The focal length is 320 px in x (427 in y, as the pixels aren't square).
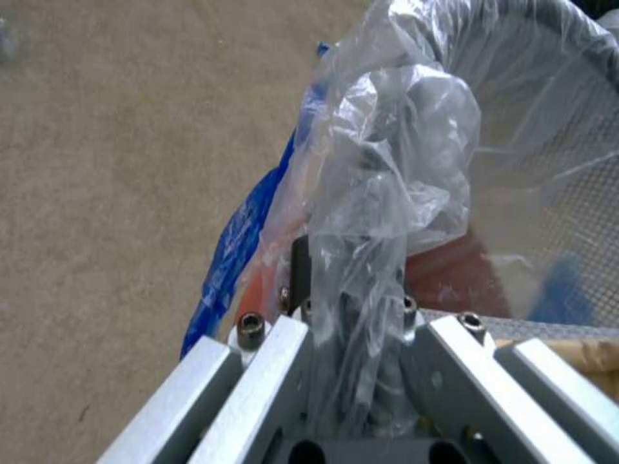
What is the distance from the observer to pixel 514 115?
0.161 metres

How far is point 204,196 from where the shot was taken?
583 mm

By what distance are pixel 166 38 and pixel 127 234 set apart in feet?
1.647

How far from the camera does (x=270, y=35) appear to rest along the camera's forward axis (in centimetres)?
103.9

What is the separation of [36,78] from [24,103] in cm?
6.1

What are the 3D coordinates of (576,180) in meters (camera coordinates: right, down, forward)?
(0.151, -0.022, 0.176)

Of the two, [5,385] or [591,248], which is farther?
[5,385]

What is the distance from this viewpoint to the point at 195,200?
570 millimetres

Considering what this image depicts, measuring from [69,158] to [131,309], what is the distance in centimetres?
24.5

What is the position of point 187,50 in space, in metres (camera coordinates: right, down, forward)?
(-0.318, -0.353, 0.809)

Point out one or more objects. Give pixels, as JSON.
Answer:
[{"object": "crinkly clear liner", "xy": [387, 160]}]

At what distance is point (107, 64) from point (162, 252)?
39.6 centimetres

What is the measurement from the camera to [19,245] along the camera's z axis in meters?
0.417

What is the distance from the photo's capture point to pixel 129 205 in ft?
1.682

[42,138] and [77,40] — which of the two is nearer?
[42,138]

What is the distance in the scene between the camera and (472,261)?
212 millimetres

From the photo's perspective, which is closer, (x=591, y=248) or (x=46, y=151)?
(x=591, y=248)

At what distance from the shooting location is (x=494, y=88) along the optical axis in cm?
14.8
